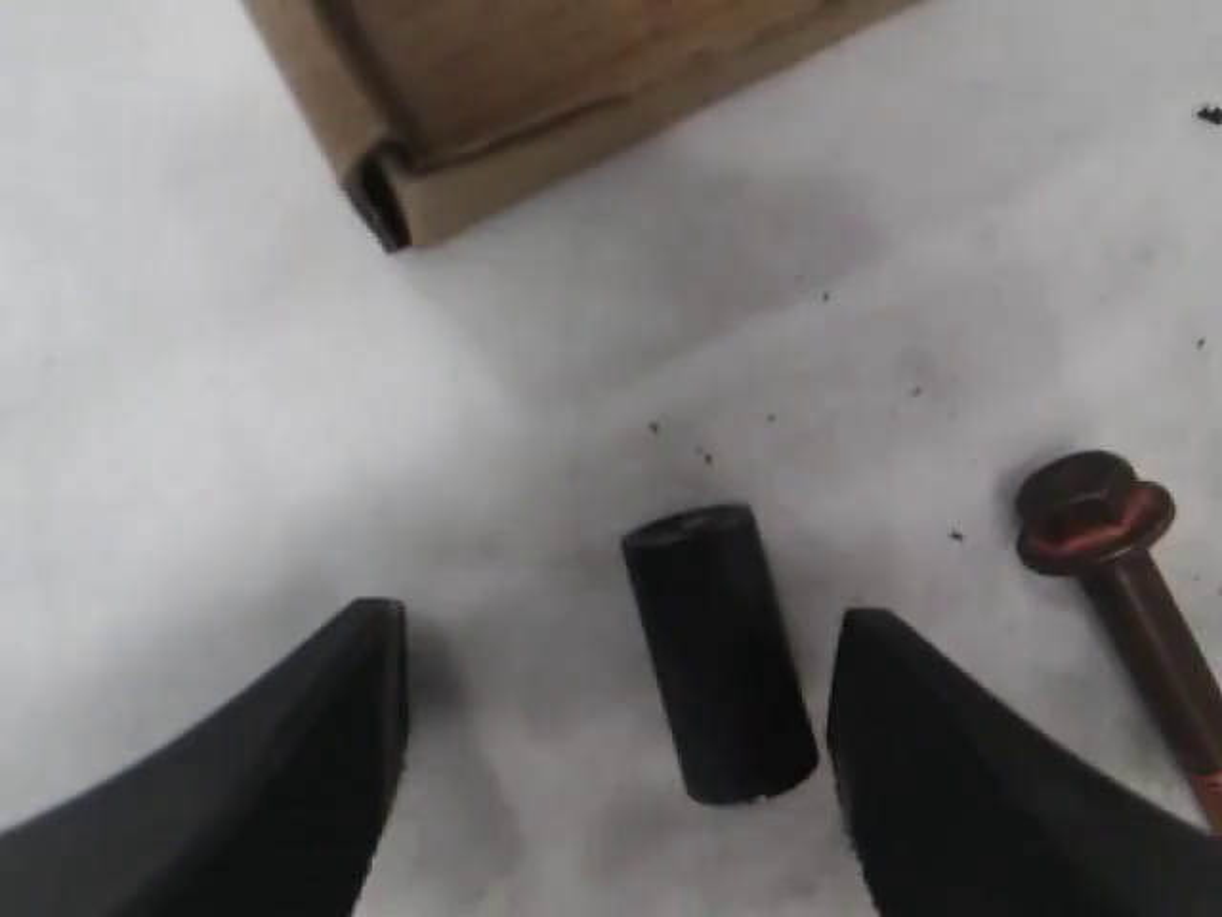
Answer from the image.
> Please estimate the real-world length of the black sleeve, taking its longest visible dimension. Measure in centimeters.
3.8 centimeters
> i wonder if the black sleeve is wider than 4 centimeters
Reply YES or NO.
NO
> What's the distance from my viewpoint to the black sleeve, in centimeters?
11.9 centimeters
